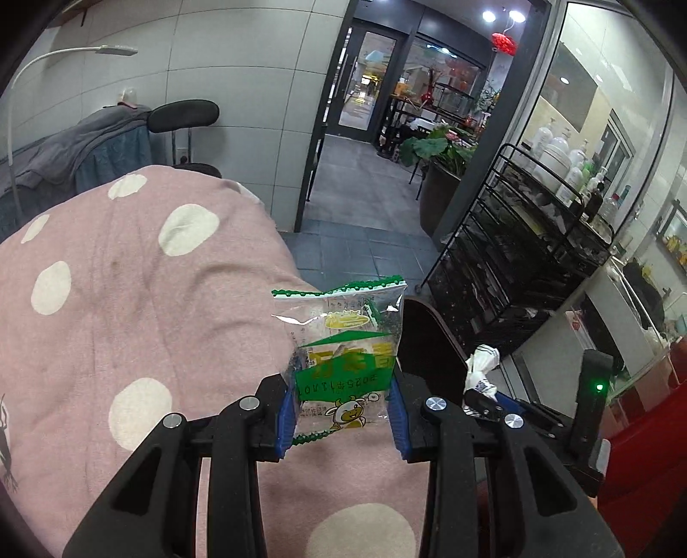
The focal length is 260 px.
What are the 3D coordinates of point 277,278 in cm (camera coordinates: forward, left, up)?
(22.9, 6.0, 0.8)

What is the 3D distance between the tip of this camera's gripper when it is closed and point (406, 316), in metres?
0.436

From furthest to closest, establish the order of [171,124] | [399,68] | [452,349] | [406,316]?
[399,68], [171,124], [406,316], [452,349]

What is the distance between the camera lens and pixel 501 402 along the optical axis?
231 mm

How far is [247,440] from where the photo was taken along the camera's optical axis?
6.3 centimetres

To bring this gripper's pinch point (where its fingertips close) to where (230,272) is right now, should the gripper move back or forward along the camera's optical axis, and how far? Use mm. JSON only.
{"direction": "forward", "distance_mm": 86}

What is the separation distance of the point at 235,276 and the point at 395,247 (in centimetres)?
147.9

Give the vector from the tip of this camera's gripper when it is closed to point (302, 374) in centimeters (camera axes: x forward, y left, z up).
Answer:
(-3.7, 1.5, 0.3)

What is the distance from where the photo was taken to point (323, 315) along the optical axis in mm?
91

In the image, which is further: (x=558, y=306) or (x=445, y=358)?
(x=558, y=306)

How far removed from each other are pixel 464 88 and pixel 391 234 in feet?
12.123

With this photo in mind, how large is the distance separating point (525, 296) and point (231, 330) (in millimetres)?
897

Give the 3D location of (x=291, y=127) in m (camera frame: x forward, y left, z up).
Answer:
(1.012, 0.242, 0.722)

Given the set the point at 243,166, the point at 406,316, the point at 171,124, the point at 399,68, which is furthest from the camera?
the point at 399,68

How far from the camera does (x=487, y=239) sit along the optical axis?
936 millimetres

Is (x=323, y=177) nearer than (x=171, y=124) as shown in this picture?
No

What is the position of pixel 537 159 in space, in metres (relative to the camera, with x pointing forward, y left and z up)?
(0.678, -0.697, 0.468)

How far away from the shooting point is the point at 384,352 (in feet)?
0.308

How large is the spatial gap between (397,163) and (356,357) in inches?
154.42

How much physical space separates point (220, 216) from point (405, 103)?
4182 millimetres

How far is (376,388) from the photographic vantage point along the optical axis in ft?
0.324

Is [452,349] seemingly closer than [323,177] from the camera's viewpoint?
Yes

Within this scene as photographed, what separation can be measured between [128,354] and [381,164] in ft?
11.743

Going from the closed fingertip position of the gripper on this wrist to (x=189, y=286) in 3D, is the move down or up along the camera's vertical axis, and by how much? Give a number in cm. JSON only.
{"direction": "up", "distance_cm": 3.6}

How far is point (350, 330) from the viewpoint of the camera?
0.091 m

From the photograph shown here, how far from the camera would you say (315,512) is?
0.104 m

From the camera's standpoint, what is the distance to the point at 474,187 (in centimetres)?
132.2
